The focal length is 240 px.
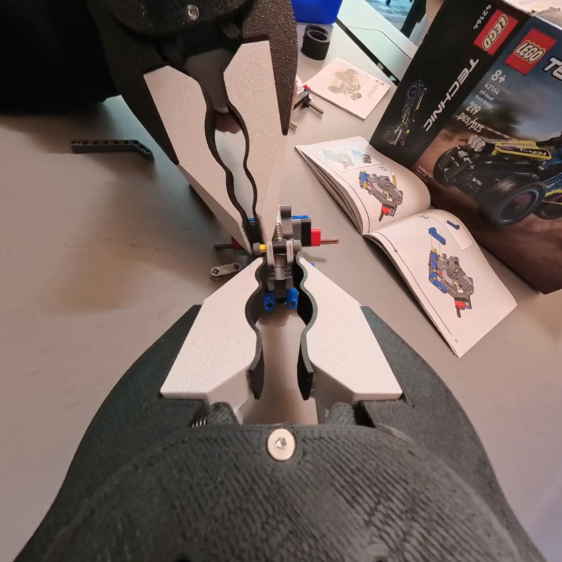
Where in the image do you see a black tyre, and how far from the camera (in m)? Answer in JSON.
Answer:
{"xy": [316, 41], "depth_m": 0.370}

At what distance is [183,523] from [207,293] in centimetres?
14.7

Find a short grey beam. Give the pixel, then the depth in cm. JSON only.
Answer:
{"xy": [226, 269], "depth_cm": 18.5}

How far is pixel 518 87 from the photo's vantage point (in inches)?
7.31

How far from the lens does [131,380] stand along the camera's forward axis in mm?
66

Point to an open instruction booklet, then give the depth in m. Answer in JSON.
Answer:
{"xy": [441, 273], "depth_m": 0.221}

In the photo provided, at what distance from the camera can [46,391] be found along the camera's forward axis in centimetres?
13.3

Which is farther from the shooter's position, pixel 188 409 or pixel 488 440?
pixel 488 440

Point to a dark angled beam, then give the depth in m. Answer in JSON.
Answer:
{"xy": [112, 147], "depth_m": 0.216}

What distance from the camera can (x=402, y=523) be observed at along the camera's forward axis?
40 mm

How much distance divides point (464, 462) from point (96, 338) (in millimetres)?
185

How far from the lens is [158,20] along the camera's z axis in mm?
106

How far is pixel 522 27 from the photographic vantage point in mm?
171

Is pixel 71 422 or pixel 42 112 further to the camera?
pixel 42 112

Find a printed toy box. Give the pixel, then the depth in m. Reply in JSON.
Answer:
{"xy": [486, 121], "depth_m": 0.209}

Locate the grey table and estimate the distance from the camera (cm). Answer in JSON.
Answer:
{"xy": [91, 243], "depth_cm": 17.7}

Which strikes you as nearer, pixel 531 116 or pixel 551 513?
pixel 551 513

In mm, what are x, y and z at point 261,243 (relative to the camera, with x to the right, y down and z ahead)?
(-12, -24, 149)

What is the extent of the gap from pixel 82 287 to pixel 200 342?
0.456 ft

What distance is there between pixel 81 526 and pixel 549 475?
27.4 cm

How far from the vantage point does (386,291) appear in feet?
0.691

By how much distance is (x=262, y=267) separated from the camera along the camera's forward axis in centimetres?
12.1

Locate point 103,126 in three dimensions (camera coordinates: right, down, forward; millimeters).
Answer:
(-175, -152, 232)
